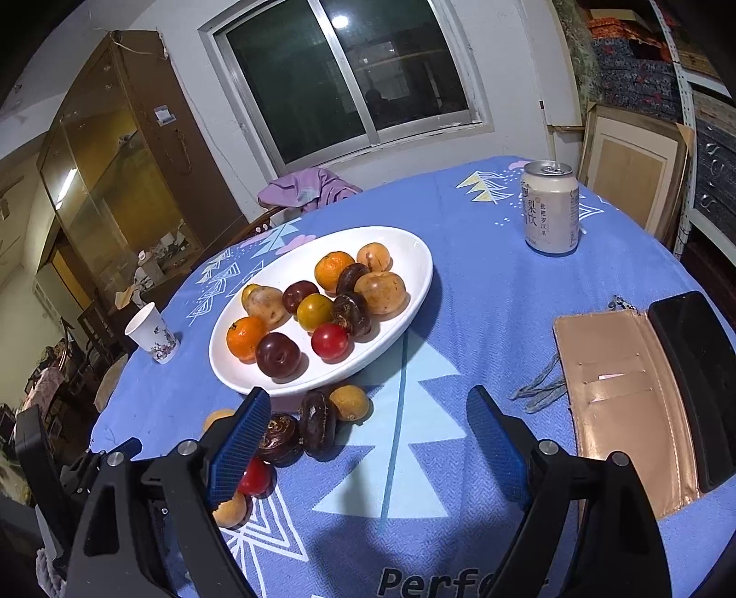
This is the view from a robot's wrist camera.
<question>Please tell me whether point [264, 540] or point [177, 330] is farther from the camera. Reply in plain English.</question>
<answer>It's point [177, 330].</answer>
<question>How far is point [353, 225] from me, looking through this camera? I need it in inches. Reply in plain English.</question>
<answer>Estimated at 18.4 inches.</answer>
<question>What's the distance from my viewpoint to point [270, 276]? I need it in inches. Reply in plain English.</question>
<answer>Its depth is about 14.8 inches.</answer>
